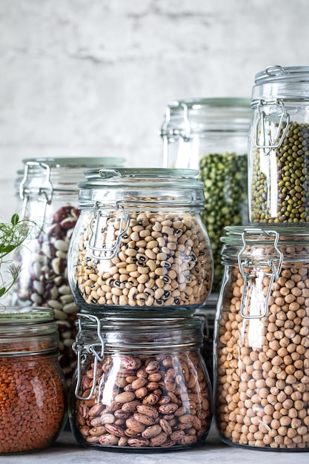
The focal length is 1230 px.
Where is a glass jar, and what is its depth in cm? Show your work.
Position in the image: (52, 240)
Edge pixels: (55, 158), (68, 382)
Span in the image = √((68 − 55)² + (382 − 158)²) = 224 px
Actual span ≈ 20.0 cm
Depth = focal length × actual span / span in the image = 1230 × 20.0 / 224 = 109.8 cm
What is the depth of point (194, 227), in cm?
100.2
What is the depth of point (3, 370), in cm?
96.8
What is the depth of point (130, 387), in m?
0.968
